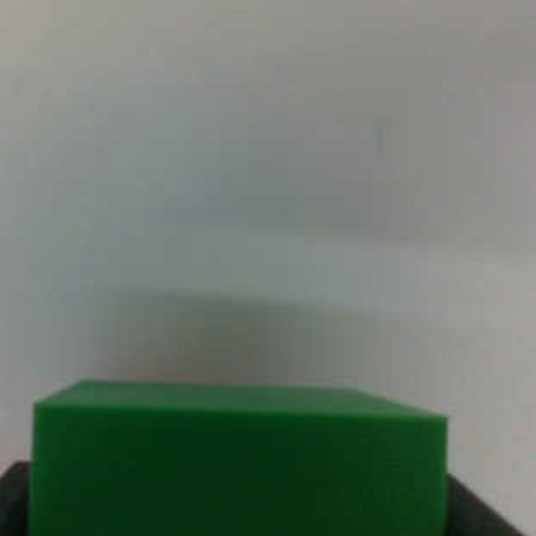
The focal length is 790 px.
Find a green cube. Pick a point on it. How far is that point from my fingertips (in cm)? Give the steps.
Where the fingertips would meet: pixel (221, 521), depth: about 11.9 cm
Green cube: pixel (237, 503), depth: about 10.6 cm
Ahead = object depth - fingertip depth = 10.6 - 11.9 = -1.3 cm
Right of the fingertips: about 0.1 cm
Down from the fingertips: about -0.6 cm
Total distance = sqrt(ahead^2 + right^2 + down^2) = sqrt((-1.3)^2 + 0.1^2 + (-0.6)^2) = 1.4 cm
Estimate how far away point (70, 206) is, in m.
0.239
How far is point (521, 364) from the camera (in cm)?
24.6
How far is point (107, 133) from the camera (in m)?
0.240
